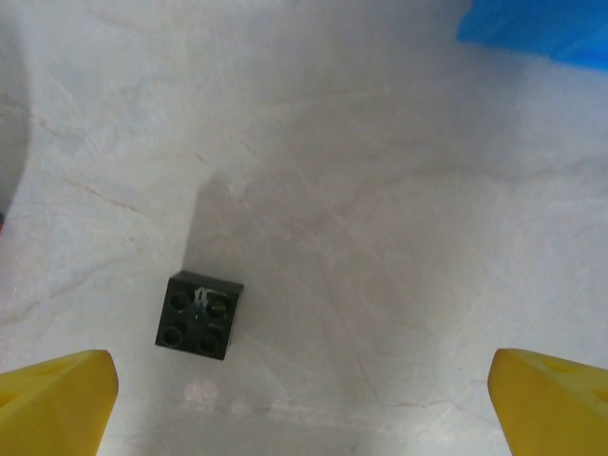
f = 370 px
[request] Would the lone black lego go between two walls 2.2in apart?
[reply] yep
